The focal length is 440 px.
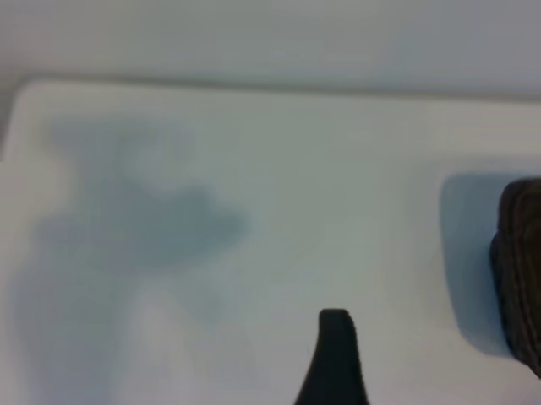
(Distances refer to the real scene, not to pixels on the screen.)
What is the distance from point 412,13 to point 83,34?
1.104 feet

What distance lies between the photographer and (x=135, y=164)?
0.468 m

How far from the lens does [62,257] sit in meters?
0.434

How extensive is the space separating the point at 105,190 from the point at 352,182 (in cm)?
26.2

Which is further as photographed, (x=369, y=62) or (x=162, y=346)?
(x=369, y=62)

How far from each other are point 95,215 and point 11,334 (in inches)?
5.15

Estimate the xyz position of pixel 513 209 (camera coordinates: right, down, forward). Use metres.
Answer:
(0.226, 0.017, 0.418)

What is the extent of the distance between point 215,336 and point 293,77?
1.006 ft

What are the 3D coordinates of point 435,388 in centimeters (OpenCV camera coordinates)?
(15.2, 18.8, 41.7)

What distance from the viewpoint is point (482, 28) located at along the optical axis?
0.455 m

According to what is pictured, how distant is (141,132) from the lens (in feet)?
1.573

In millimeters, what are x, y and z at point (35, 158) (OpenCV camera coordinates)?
(-254, -35, 464)

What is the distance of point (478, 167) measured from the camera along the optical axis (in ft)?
1.613

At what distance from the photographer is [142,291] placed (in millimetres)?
429

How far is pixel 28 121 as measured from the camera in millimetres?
476

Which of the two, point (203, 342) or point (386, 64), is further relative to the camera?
point (386, 64)

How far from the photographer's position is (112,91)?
0.492 m

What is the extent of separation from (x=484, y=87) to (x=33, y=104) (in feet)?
1.723

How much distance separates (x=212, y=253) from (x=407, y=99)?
28.5 cm

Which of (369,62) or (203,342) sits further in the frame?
(369,62)

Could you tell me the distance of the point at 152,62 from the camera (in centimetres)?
50.0
